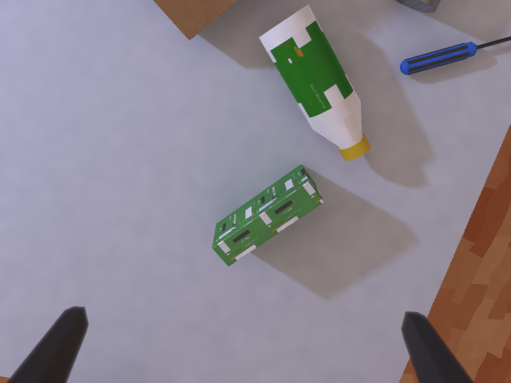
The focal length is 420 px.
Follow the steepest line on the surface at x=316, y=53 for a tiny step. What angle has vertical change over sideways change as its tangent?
Roughly 20°.
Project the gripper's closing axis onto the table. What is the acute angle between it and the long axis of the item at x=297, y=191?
Roughly 38°.
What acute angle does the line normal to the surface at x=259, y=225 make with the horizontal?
Roughly 90°.
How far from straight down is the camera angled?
Roughly 19°.
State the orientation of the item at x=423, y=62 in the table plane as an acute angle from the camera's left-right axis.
Roughly 15°.
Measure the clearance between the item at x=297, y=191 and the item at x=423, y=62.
Roughly 13.7cm.
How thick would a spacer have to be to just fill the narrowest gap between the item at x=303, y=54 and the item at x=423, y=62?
Roughly 5.4cm.
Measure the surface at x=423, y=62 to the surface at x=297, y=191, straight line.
Roughly 17.8cm.
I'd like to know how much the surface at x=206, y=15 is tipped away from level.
Roughly 40°.
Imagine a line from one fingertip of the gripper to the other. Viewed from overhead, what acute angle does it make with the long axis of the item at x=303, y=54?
Roughly 56°.
